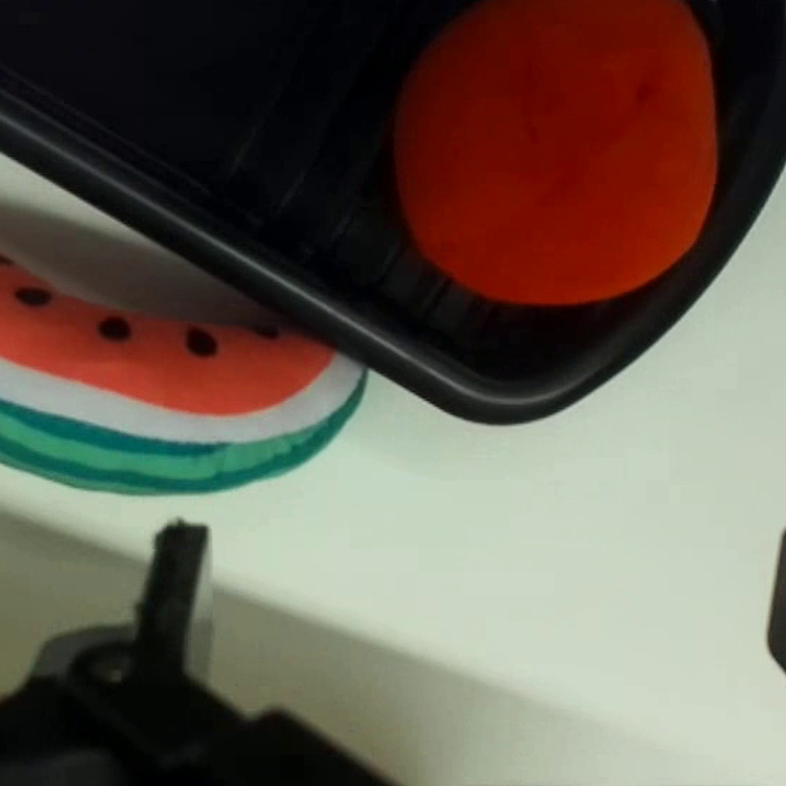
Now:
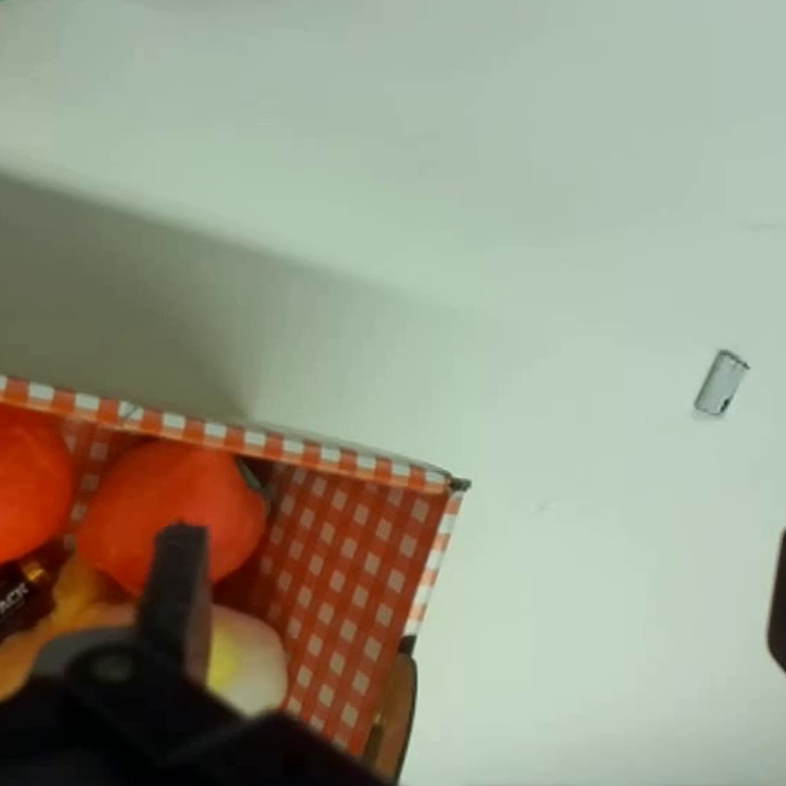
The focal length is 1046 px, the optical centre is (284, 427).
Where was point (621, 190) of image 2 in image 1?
out of view
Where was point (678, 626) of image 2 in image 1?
out of view
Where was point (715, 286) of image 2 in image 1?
out of view
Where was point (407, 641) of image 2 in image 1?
out of view
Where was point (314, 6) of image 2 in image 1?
[564, 476]
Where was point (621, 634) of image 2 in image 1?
out of view
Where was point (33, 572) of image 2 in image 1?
out of view
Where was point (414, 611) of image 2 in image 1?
out of view
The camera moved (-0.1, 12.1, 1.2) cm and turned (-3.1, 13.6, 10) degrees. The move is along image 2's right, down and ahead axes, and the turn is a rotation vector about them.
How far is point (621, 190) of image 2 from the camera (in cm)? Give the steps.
Match in image 1: out of view, so can't triangulate
Estimated depth ≈ 38.7 cm
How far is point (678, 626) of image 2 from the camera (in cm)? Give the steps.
Match in image 1: out of view, so can't triangulate
Estimated depth ≈ 46.9 cm
